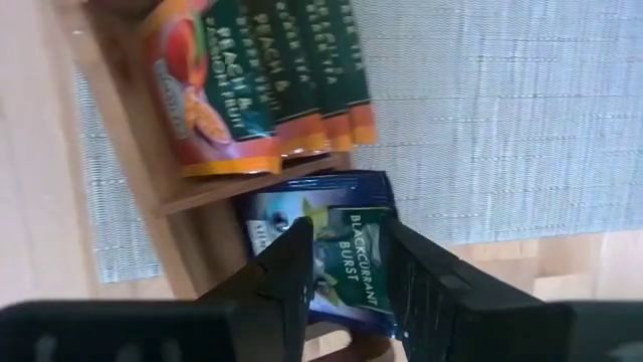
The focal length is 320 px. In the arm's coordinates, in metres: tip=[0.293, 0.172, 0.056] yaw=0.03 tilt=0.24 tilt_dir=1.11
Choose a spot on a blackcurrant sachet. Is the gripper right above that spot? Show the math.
Blackcurrant sachet: pixel (337, 255)
Spot straight below the gripper: (349, 233)
Error right in the picture ~ -0.004 m
Error up in the picture ~ -0.009 m
Picture right, in the arm's axes = (cos(yaw), sin(yaw)) = (cos(0.03), sin(0.03)) = (1.000, 0.030)
Picture up, in the arm's axes = (-sin(yaw), cos(yaw)) = (-0.030, 1.000)
Move = error right * picture right + error up * picture up = -0.004 * (1.000, 0.030) + (-0.009) * (-0.030, 1.000) = (-0.004, -0.009) m
Target = tip + move = (0.293, 0.172) + (-0.004, -0.009) = (0.289, 0.163) m
Length of the move = sqrt((-0.004)**2 + (-0.009)**2) = 0.010 m
Lined up (within 0.02 m)? 0.010 < 0.02, so yes
